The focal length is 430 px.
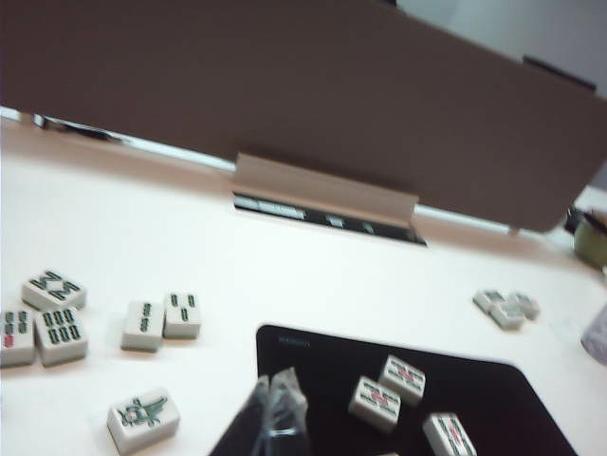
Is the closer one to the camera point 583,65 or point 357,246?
point 357,246

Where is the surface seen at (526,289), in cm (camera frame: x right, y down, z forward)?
(39.6, 11.0, 79.6)

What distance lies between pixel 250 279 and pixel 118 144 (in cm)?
37.4

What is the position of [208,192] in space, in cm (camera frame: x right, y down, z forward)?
(-16.8, -6.0, 70.1)

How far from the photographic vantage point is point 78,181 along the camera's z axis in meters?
0.600

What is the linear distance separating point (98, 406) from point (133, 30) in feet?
1.706

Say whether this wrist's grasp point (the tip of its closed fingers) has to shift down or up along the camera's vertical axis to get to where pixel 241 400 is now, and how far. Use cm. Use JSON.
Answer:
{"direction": "down", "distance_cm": 11.7}

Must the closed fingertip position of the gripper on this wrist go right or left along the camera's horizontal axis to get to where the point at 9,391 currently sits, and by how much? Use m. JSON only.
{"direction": "left", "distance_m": 0.221}

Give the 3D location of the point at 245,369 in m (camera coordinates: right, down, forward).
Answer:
(-0.065, 0.137, 0.423)

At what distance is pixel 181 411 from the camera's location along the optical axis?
363 mm

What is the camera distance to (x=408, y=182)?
0.871 m

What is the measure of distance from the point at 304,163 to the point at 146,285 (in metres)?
0.410

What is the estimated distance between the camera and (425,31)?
705 millimetres

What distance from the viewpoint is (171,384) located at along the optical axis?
0.381 m

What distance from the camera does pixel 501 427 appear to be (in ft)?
1.540

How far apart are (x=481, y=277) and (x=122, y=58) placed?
688 millimetres

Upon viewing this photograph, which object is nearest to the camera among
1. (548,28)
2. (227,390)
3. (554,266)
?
(227,390)

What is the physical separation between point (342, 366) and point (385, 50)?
20.12 inches

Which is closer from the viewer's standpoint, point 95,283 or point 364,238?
point 95,283

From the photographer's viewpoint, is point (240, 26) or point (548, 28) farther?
point (548, 28)

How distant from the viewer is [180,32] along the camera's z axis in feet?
2.097

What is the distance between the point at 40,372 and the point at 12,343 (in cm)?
3.2

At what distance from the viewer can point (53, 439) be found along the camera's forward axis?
0.311 m

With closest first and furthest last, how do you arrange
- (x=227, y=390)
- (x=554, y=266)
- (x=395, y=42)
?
(x=227, y=390)
(x=395, y=42)
(x=554, y=266)

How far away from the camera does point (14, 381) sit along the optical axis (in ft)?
1.101

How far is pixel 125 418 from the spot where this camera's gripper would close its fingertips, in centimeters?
27.8

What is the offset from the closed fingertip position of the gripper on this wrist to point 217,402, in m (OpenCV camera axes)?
(-0.074, 0.115, 0.287)
